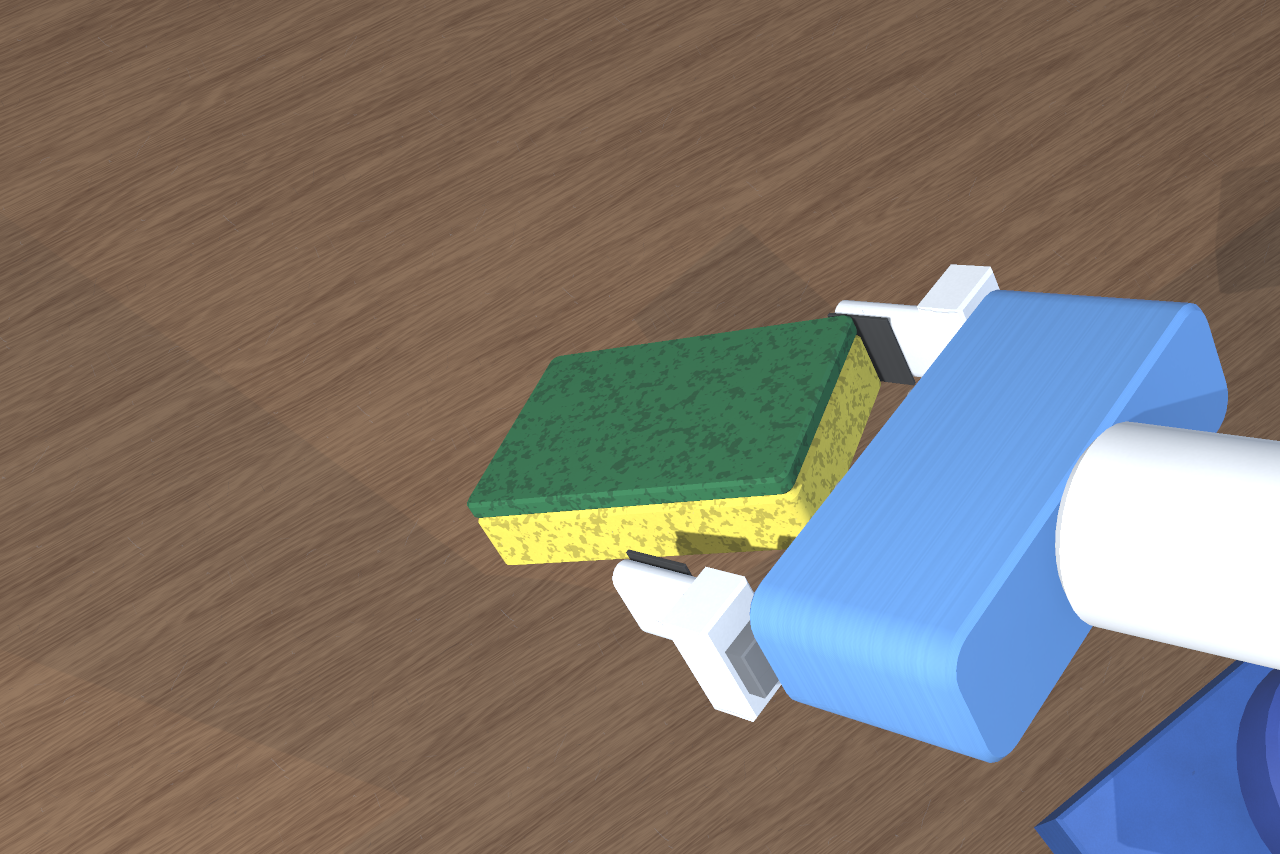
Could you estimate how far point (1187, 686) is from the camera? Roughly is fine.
162 cm.
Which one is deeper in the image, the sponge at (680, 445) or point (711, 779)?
Point (711, 779).
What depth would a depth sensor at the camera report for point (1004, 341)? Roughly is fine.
40 cm.
